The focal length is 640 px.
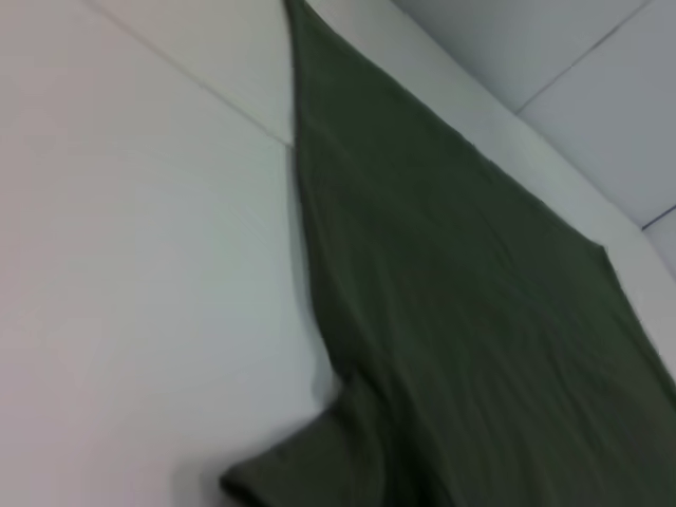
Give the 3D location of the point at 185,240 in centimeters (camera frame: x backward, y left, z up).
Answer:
(-27.9, 6.3, 0.8)

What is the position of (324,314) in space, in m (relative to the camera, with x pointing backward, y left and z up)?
(-0.317, 0.003, -0.028)

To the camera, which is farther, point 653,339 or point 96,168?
point 653,339

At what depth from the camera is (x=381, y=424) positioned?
28.9 cm

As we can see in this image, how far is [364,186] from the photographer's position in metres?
0.445

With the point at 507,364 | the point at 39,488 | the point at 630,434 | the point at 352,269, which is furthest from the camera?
the point at 630,434

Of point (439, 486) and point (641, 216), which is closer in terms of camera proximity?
point (439, 486)

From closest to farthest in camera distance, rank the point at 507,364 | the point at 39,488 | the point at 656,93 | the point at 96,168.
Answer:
the point at 39,488 < the point at 96,168 < the point at 507,364 < the point at 656,93

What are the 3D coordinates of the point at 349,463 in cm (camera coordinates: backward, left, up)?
(-26.3, -0.8, -8.4)

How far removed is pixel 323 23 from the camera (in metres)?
0.588

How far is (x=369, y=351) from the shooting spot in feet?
1.037

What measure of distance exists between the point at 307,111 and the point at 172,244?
212 millimetres

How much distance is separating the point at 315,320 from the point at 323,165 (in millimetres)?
142

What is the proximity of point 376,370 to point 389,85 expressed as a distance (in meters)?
0.376

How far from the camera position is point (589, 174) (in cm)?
112.0

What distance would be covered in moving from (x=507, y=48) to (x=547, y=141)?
187 millimetres

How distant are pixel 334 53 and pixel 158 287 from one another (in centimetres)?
36.9

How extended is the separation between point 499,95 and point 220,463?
2.952ft

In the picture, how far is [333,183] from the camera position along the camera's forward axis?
414 millimetres

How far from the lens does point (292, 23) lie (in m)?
0.543

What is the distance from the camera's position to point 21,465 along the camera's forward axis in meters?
0.175

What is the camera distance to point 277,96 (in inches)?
17.26

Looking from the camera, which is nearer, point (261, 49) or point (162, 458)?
point (162, 458)
